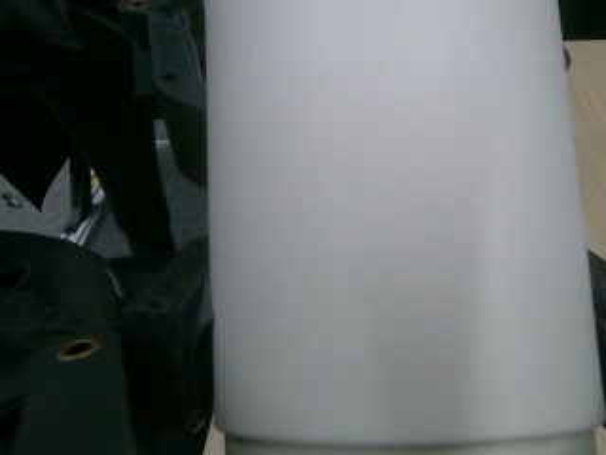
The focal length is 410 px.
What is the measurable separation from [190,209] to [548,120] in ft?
4.137

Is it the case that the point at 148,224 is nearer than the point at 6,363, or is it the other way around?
the point at 6,363

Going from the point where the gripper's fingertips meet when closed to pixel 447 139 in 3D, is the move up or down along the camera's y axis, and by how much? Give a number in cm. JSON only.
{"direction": "up", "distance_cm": 2.0}

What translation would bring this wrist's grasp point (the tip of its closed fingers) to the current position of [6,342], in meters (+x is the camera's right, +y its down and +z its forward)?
(-0.197, 0.063, 0.153)

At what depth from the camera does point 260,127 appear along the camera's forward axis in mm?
69

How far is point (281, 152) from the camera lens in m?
0.067

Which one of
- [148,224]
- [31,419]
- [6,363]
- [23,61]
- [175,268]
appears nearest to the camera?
[31,419]

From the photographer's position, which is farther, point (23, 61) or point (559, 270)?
point (23, 61)

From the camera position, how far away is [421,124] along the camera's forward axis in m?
0.062

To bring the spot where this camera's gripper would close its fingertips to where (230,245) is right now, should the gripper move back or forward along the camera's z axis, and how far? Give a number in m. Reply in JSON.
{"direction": "back", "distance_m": 0.040}

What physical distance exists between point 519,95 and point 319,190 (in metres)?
0.036

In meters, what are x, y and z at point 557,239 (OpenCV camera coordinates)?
(0.041, 0.002, 0.063)

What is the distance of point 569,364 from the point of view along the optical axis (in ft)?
0.198

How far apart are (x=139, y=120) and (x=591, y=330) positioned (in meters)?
0.425

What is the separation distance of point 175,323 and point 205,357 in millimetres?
10

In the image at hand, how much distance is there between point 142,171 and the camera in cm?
45.8

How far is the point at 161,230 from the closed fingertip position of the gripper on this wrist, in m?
0.453

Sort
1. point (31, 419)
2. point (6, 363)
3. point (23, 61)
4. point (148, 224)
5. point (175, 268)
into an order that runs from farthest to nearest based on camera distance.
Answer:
point (148, 224), point (23, 61), point (6, 363), point (175, 268), point (31, 419)

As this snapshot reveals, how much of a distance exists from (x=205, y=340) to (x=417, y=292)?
38 millimetres

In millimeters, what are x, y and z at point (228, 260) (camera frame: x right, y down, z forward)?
(-13, 6, 71)

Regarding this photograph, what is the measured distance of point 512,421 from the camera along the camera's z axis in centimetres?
5.7

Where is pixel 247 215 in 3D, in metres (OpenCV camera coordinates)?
(-0.009, -0.002, 0.069)

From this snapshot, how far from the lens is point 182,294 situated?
0.072m

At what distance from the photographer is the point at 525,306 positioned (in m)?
0.060

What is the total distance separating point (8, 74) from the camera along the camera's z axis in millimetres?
305

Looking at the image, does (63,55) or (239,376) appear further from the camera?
(63,55)
